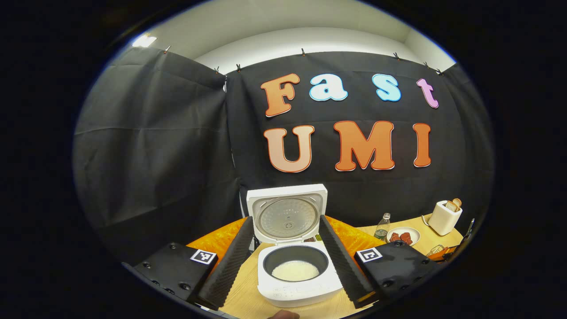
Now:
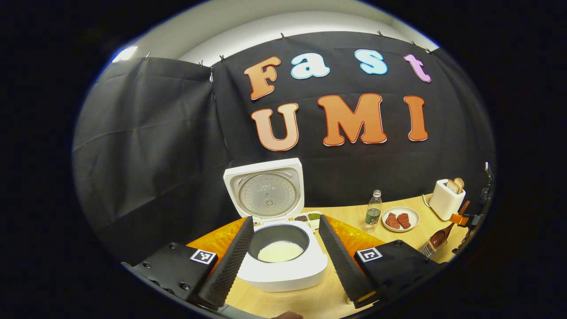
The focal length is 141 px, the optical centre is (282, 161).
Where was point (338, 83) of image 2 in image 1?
[354, 109]
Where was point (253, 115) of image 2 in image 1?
[266, 133]
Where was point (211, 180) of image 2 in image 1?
[215, 196]
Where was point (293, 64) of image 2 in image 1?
[312, 84]
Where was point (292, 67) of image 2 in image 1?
[311, 87]
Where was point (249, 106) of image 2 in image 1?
[263, 123]
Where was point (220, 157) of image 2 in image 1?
[226, 172]
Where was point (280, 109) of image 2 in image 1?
[295, 130]
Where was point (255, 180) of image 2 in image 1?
[279, 204]
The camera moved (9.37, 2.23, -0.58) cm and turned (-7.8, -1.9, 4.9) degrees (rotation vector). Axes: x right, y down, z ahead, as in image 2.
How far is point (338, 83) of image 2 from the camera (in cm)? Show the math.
In image 1: (354, 109)
Lens distortion: too large to triangulate
Depth: about 62.5 cm
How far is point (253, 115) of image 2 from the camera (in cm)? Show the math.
In image 1: (266, 133)
Lens distortion: too large to triangulate
Depth: about 89.0 cm
